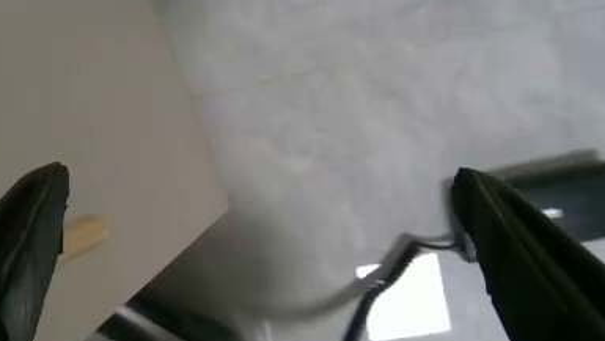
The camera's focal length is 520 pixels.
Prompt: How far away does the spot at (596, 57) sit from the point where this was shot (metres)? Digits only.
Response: 0.730

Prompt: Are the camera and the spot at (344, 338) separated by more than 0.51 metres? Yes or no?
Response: Yes.

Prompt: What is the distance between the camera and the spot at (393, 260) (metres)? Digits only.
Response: 0.747

